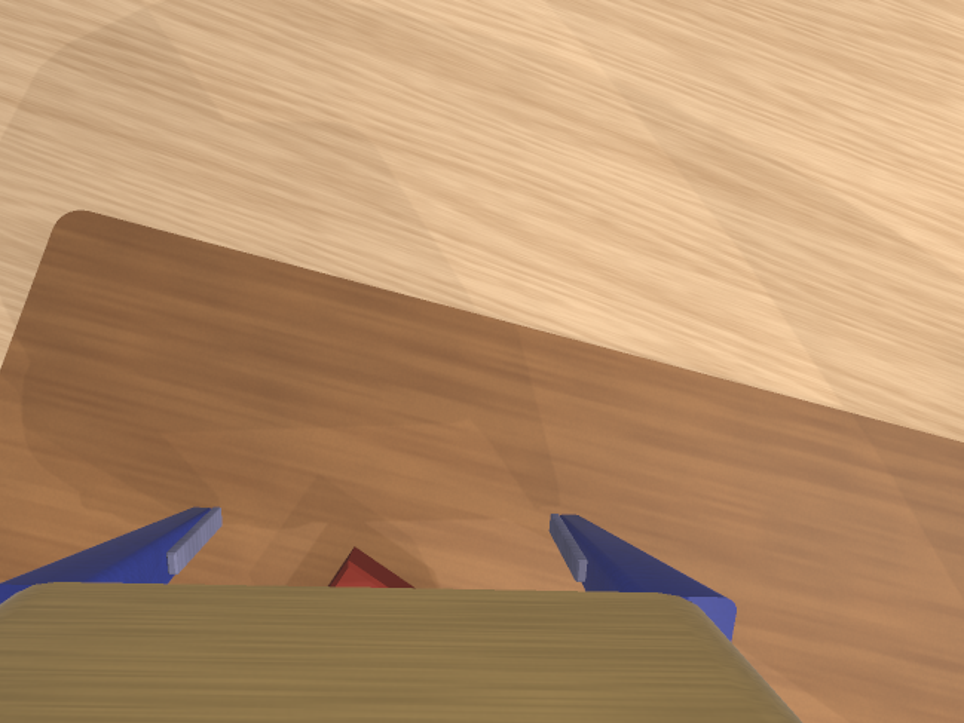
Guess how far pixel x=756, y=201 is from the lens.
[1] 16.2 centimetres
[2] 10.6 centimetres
1

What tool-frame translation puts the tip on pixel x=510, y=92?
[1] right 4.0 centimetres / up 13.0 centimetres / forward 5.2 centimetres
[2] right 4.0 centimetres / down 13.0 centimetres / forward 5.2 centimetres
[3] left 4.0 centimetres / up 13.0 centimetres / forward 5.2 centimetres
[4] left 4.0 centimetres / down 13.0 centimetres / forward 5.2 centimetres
1

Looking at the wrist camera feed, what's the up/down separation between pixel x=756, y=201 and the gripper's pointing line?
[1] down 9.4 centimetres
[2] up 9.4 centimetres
2

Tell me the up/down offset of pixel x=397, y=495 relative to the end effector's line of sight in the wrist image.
up 0.5 centimetres

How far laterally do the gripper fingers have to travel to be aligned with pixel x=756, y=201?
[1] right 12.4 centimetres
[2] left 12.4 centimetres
1

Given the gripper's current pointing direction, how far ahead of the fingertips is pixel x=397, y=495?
0.6 centimetres

